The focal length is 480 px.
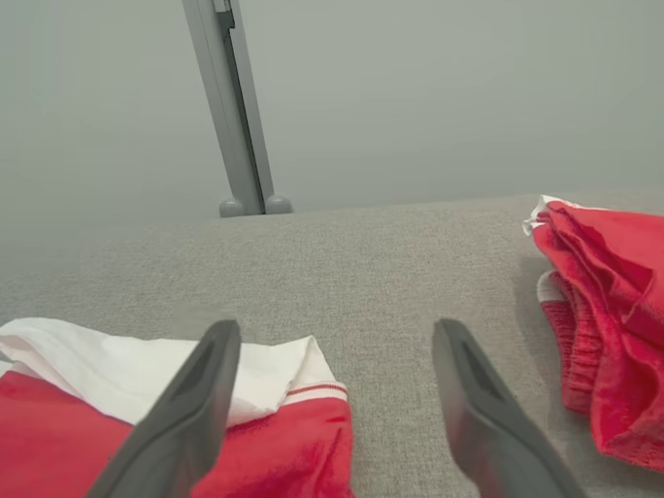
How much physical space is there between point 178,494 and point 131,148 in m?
0.721

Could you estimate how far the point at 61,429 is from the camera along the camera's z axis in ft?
0.568

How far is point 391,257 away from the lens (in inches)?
12.67

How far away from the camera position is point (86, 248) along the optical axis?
38.0 cm

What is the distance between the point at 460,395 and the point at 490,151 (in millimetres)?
647

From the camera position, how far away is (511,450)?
7.2 cm

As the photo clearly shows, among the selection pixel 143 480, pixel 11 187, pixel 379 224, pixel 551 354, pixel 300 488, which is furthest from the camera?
pixel 11 187

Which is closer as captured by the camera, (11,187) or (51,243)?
(51,243)

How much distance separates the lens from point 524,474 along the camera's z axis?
6.8 cm

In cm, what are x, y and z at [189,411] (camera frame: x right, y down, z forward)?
(-2.5, 2.8, 7.9)

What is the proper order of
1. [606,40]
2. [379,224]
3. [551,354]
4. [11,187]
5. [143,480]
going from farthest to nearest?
[11,187] > [606,40] > [379,224] > [551,354] > [143,480]

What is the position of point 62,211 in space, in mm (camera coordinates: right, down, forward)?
(-437, -61, 766)

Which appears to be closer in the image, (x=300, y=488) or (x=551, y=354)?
(x=300, y=488)

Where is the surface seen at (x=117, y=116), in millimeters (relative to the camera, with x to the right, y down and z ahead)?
(-306, -188, 687)

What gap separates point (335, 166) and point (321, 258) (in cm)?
39.8

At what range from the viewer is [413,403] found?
0.688ft

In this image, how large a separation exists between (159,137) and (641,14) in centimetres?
64.0

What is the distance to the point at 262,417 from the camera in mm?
192

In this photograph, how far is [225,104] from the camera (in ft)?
2.219

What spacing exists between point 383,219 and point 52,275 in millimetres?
253

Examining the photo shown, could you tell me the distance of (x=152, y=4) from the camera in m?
0.616

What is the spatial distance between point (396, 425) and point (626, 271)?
0.109 m

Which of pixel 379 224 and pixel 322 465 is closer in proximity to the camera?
pixel 322 465
